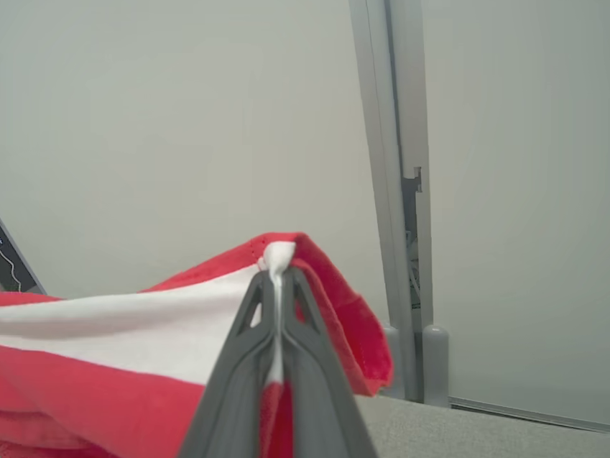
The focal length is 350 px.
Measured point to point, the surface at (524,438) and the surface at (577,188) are 28.5 centimeters apart.
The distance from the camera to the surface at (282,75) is 46.9 centimeters.
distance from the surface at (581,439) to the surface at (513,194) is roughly 26.7 centimeters
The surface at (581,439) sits 29.6 centimeters from the camera.
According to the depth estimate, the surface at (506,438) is 30.4 centimeters from the camera.
